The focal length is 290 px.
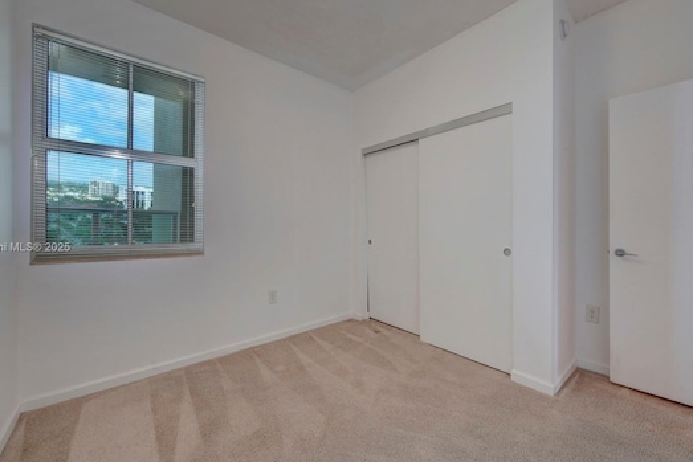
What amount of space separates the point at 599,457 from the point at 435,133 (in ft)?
7.73

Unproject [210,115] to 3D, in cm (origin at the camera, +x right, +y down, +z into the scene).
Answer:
(-114, -94, 236)

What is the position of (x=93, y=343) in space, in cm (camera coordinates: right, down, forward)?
(-169, 75, 175)

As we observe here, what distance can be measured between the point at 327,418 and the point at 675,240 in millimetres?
2353

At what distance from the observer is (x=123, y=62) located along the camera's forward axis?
2.01 metres

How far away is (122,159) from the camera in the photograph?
1961 mm

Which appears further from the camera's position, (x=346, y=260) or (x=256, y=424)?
(x=346, y=260)

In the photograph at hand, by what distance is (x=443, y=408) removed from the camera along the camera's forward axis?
5.69 feet

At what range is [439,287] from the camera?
2.63m

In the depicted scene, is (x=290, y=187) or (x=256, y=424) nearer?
(x=256, y=424)

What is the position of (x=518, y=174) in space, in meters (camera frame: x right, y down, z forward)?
(1.17, -0.38, 2.14)

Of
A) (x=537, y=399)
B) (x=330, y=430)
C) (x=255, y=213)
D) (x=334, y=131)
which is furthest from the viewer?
(x=334, y=131)

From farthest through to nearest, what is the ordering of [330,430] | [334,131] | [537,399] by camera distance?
[334,131]
[537,399]
[330,430]

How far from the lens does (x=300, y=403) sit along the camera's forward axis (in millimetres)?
1715

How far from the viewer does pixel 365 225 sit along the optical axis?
343 centimetres

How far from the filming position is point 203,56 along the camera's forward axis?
236 cm

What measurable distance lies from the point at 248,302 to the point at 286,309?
0.43 m

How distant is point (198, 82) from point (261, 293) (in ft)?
6.10

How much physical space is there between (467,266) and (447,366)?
809 millimetres

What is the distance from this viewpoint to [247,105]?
102 inches

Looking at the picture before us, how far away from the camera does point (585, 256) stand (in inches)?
92.8

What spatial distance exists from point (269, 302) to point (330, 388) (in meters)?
1.09

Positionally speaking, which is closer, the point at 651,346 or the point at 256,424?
the point at 256,424
